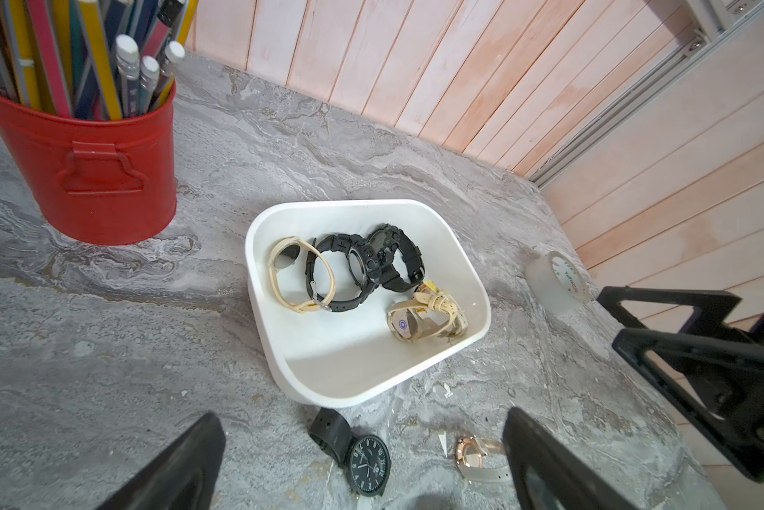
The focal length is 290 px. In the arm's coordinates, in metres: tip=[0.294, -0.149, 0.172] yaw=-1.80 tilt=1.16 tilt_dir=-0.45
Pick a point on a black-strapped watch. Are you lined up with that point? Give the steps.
Black-strapped watch: pixel (360, 454)
Where the gripper would land if it went straight down: (266, 457)
Gap right in the picture ≈ 0.072 m
Gap up in the picture ≈ 0.003 m
Picture right, in the arm's axes = (cos(yaw), sin(yaw)) = (cos(-1.80), sin(-1.80)) = (-0.227, -0.974)
Picture up, in the arm's axes = (-sin(yaw), cos(yaw)) = (0.974, -0.227)
Move = gap right × picture right + gap up × picture up = 0.072 × (-0.227, -0.974) + 0.003 × (0.974, -0.227) = (-0.013, -0.071) m
Goal = tip + move = (0.294, -0.149) + (-0.013, -0.071) = (0.281, -0.220) m
Length of the move = √((-0.013)² + (-0.071)²) = 0.072 m
Lined up (within 0.02 m)? 0.072 ≥ 0.02, so no
